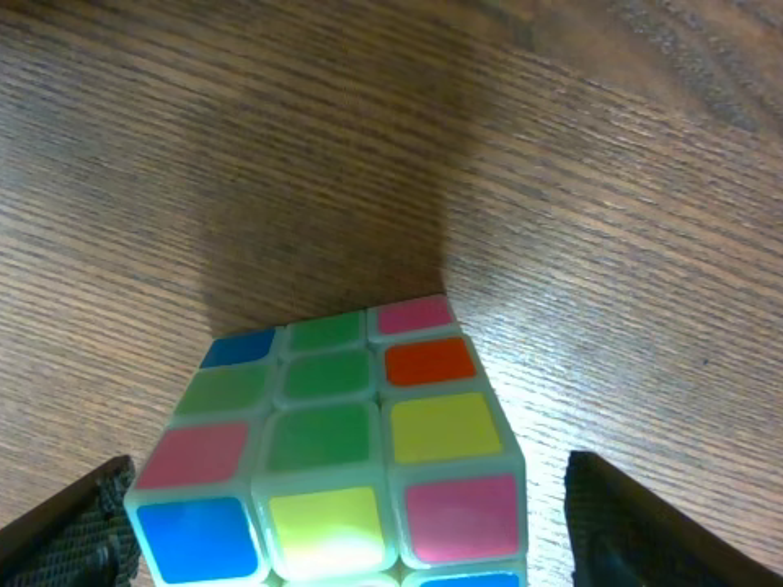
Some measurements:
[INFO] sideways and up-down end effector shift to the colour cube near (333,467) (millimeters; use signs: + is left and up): (0, 19)
